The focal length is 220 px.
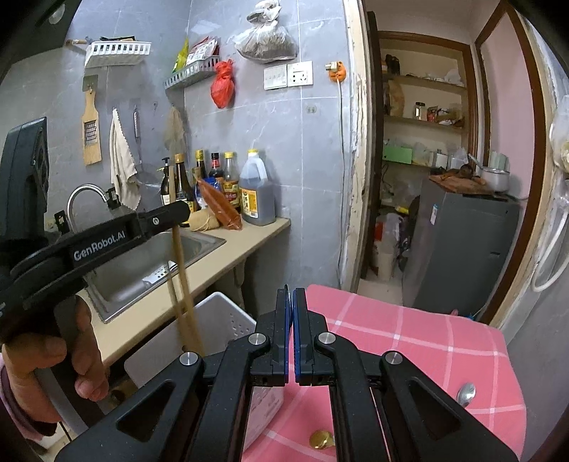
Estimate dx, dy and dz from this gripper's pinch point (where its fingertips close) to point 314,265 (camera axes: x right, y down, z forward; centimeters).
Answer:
(10.5, 6.2, 68.3)

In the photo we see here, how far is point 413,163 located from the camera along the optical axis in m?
1.479

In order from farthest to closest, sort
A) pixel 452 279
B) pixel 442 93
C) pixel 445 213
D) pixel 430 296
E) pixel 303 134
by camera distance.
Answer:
pixel 442 93
pixel 430 296
pixel 452 279
pixel 445 213
pixel 303 134

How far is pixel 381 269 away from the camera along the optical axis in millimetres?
1594

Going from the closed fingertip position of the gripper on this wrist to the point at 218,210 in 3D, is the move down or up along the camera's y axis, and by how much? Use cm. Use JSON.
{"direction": "up", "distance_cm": 12.8}

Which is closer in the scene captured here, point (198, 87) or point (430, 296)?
point (198, 87)

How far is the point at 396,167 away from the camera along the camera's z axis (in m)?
1.600

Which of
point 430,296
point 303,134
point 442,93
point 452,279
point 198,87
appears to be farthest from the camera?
point 442,93

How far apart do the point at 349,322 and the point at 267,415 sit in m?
0.208

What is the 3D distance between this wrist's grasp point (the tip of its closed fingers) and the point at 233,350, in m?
0.063

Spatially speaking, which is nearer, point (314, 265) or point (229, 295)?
point (314, 265)

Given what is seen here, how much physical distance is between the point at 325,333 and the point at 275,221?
68.6cm

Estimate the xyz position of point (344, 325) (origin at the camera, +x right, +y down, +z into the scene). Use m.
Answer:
(0.098, 0.143, 0.335)

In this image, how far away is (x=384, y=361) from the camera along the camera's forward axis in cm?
6.1

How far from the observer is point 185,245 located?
0.681m

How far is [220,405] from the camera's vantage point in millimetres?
45

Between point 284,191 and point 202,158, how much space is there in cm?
38.5

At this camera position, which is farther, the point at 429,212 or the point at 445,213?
the point at 429,212

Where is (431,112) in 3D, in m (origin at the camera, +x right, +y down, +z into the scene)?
(1.212, -1.051, 1.282)

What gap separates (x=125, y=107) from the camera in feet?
1.803

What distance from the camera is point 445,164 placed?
134.3 cm

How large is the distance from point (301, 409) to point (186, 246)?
2.011 feet

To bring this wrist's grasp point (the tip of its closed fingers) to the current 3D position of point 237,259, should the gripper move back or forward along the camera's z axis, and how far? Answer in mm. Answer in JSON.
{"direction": "forward", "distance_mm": 426}

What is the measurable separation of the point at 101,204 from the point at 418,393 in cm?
91.4

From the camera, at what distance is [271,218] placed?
29.19 inches

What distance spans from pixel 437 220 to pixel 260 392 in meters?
1.038

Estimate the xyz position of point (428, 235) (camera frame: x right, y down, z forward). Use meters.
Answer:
(0.754, -0.023, 0.977)
